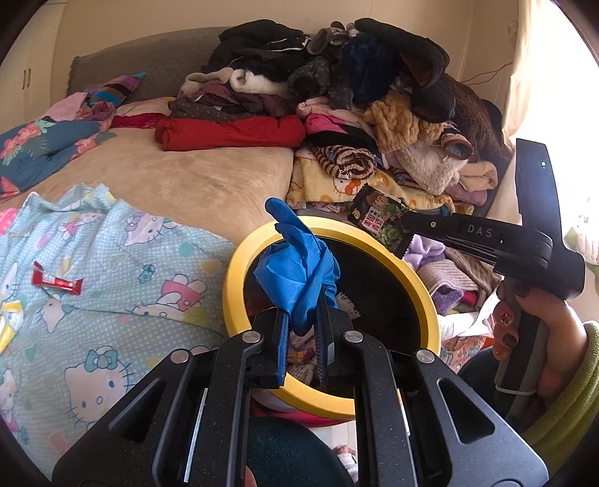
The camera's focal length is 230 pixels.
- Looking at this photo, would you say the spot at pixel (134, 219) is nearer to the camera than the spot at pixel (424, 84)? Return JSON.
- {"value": true}
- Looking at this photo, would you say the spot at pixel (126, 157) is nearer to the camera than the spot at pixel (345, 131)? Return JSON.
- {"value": true}
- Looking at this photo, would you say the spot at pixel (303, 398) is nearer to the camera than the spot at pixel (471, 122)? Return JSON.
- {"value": true}
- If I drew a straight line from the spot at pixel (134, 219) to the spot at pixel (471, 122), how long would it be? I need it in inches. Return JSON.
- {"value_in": 40.6}
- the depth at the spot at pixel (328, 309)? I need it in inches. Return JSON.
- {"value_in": 3.7}
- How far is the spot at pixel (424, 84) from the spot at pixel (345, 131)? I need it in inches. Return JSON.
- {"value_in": 13.3}
